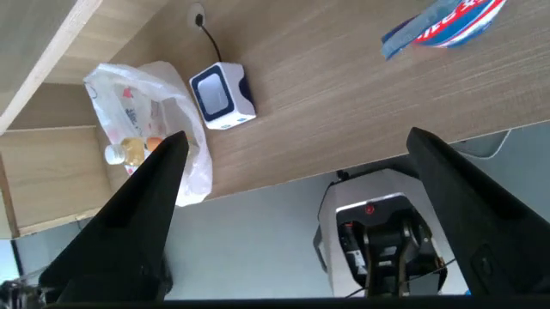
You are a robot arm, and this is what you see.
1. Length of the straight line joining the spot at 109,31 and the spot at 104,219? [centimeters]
74.5
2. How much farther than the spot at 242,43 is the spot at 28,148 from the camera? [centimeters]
25.5
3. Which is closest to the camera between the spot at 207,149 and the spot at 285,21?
spot at 285,21
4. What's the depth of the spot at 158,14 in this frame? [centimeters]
65.9
